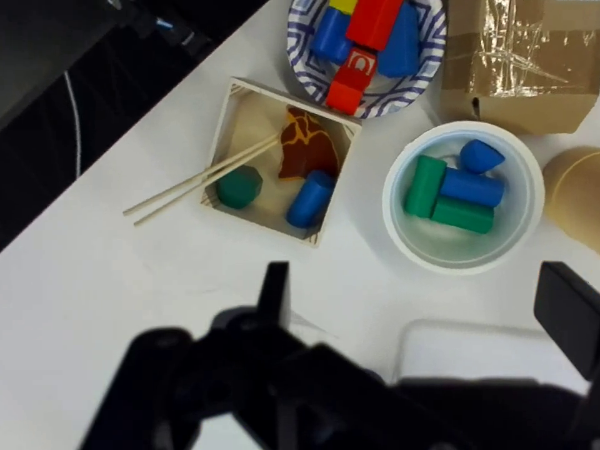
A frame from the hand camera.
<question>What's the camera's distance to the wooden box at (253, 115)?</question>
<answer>Roughly 50.0 centimeters.</answer>
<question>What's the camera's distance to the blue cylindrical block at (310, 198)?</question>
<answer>Roughly 48.1 centimeters.</answer>
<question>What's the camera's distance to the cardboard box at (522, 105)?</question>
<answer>Roughly 42.1 centimeters.</answer>
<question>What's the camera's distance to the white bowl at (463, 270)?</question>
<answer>Roughly 46.1 centimeters.</answer>
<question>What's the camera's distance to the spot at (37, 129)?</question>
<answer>Roughly 119.2 centimeters.</answer>
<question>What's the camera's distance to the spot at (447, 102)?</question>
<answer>Roughly 45.0 centimeters.</answer>
